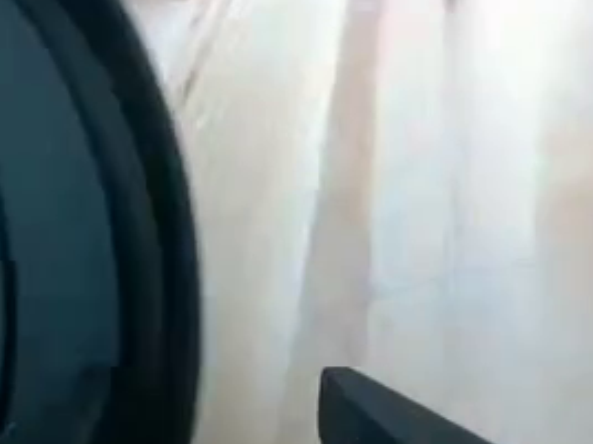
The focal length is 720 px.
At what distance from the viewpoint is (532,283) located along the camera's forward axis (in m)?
0.14

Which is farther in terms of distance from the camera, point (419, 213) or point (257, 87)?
point (257, 87)

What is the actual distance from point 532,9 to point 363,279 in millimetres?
78

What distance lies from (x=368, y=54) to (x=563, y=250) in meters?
0.07

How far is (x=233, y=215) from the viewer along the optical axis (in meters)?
0.16

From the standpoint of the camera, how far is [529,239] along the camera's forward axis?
0.15 meters

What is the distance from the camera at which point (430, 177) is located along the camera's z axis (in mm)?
161

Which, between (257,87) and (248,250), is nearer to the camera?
(248,250)

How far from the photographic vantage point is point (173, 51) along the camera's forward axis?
7.71 inches

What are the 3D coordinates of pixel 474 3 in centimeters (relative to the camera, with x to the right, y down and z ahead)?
(4.1, -5.2, 18.5)

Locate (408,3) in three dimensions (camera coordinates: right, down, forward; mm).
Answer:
(26, -54, 190)

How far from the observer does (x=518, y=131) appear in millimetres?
164

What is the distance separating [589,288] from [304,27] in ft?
0.31

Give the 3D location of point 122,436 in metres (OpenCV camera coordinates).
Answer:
(-0.023, 0.029, 0.092)

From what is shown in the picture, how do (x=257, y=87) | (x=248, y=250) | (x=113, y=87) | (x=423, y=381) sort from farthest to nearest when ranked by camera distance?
(x=257, y=87), (x=248, y=250), (x=423, y=381), (x=113, y=87)

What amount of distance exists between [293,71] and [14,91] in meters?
0.10

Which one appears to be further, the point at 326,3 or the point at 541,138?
the point at 326,3

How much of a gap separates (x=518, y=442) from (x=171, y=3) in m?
0.15

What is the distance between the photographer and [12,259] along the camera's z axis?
94mm

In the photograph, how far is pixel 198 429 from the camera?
139mm

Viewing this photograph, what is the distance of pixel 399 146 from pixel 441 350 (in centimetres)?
4.8

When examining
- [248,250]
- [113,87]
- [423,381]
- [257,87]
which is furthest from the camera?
[257,87]

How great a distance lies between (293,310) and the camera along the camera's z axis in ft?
0.49
